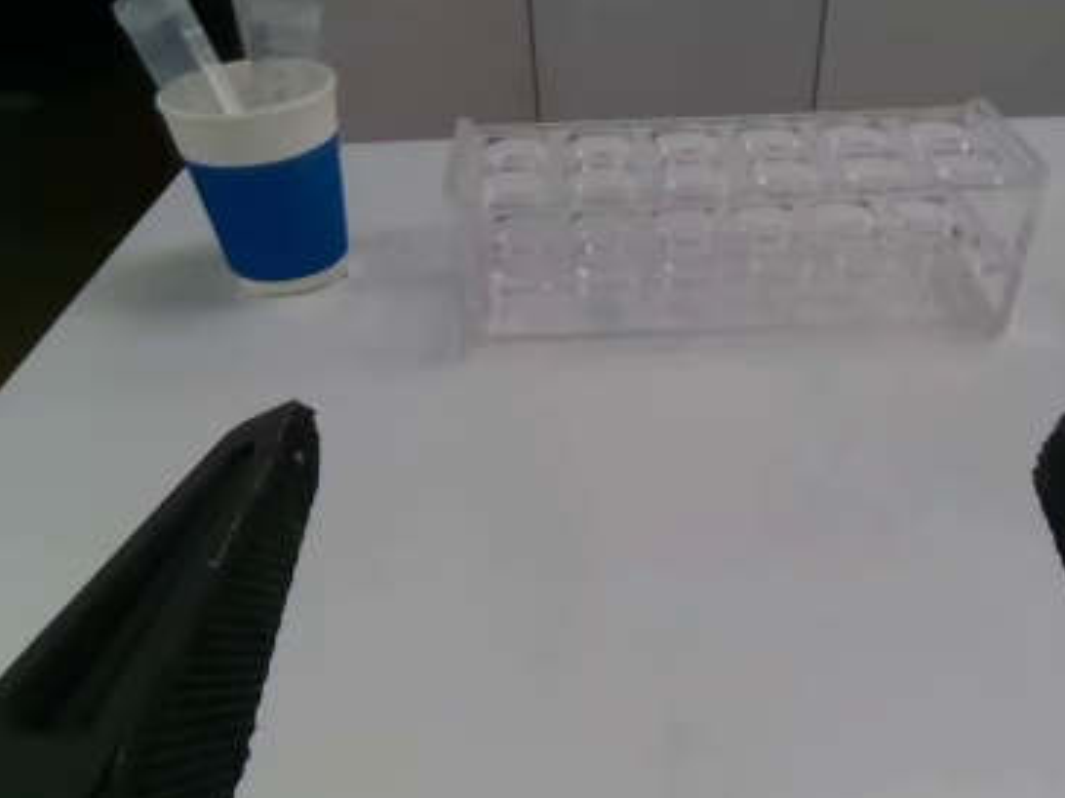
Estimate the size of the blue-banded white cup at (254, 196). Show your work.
Actual size: about 10.5 cm
Edges: (244, 62), (262, 289)
Size in pixels = sqrt((262 - 244)^2 + (289 - 62)^2) = 228 px
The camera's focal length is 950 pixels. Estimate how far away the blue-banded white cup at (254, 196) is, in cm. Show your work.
Depth = focal length * actual size / size in pixels = 950 * 10.5 / 228 = 43.8 cm
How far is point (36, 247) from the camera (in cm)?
224.6
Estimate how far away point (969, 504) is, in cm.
33.0
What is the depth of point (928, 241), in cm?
39.2
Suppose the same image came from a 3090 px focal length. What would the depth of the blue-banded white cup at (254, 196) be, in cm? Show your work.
Depth = focal length * actual size / size in pixels = 3090 * 10.5 / 228 = 142.3 cm
